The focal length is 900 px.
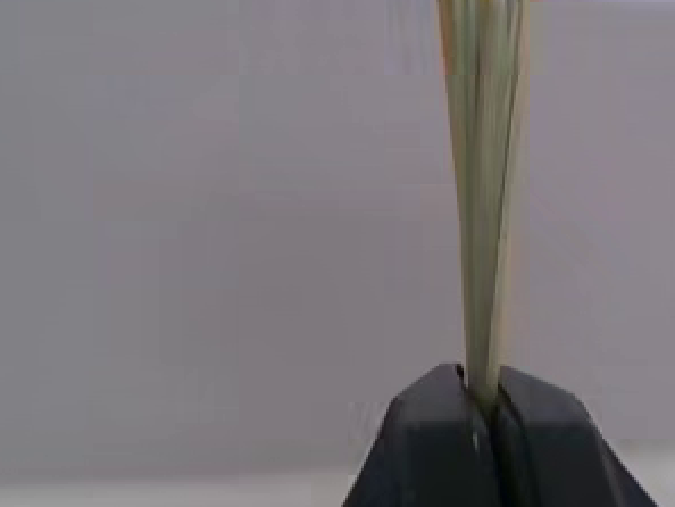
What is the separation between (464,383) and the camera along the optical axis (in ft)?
0.29

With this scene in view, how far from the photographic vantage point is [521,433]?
75mm

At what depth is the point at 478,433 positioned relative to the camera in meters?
0.08

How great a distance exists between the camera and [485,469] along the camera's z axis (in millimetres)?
72

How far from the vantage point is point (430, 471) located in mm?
72
